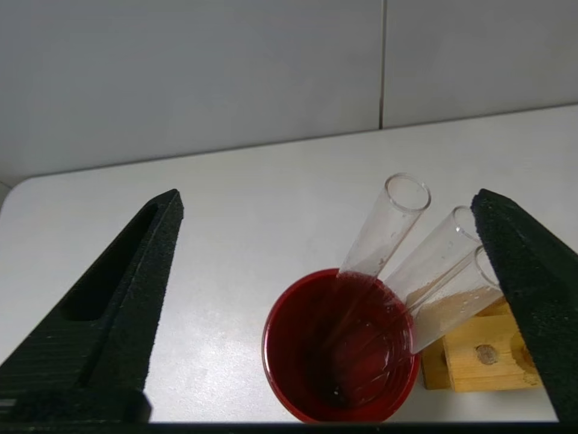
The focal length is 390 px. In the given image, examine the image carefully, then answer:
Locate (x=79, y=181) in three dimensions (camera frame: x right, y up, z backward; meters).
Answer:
(-0.219, 0.037, -0.409)

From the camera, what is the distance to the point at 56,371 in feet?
0.214

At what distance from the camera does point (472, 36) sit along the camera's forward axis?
26.6 cm

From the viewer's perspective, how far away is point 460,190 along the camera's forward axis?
32.0 cm

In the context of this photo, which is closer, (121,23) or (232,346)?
(121,23)

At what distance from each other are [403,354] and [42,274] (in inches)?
13.35

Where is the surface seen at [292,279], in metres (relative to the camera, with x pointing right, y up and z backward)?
(0.003, -0.051, -0.318)

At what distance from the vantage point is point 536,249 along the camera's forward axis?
0.290 feet

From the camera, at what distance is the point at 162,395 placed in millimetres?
302

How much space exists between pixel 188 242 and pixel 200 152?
0.095 m

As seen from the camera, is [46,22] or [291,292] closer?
[291,292]

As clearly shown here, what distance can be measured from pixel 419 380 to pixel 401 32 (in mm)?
241

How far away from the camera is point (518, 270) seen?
9.4cm

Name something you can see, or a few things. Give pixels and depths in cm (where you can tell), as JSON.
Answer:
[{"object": "dark red cup", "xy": [340, 346], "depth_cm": 26.6}, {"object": "empty clear tube", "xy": [388, 226]}]

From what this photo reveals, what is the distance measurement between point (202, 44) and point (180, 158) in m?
0.145

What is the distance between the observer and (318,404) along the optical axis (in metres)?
0.243

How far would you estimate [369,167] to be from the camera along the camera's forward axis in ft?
1.134

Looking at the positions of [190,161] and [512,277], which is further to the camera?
[190,161]
